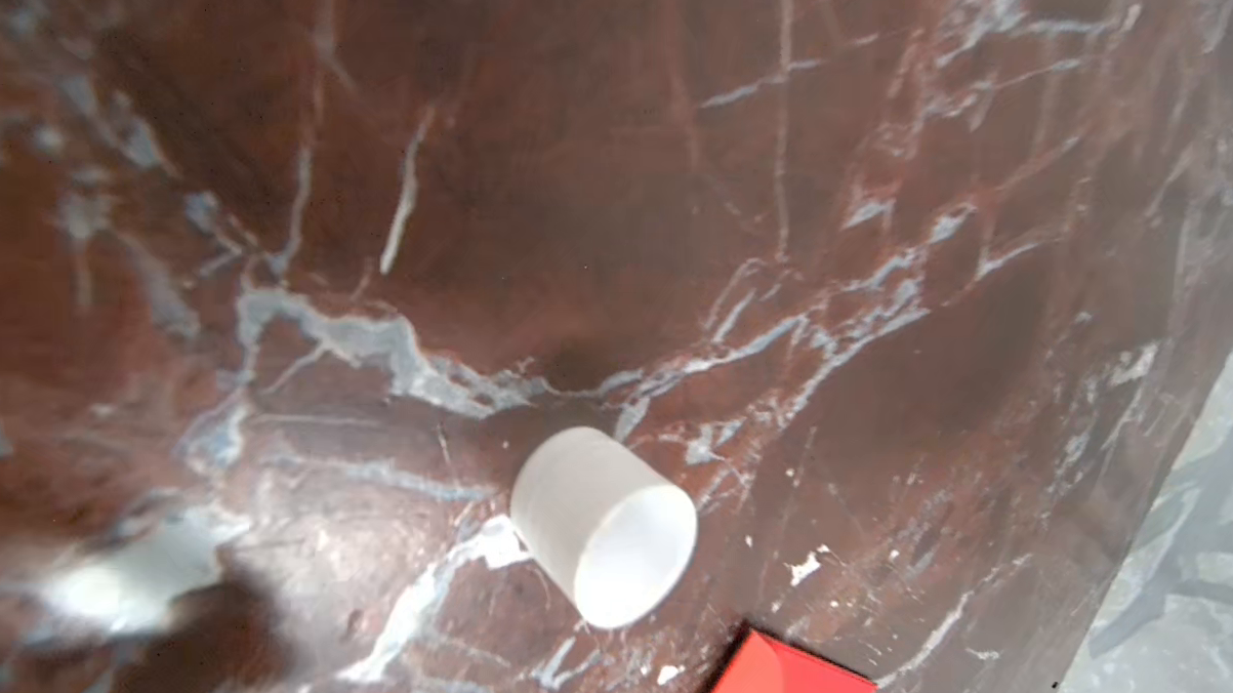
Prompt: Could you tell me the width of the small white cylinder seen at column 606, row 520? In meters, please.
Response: 0.02

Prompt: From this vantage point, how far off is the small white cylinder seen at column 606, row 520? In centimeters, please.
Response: 10

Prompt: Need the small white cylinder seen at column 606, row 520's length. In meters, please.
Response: 0.03

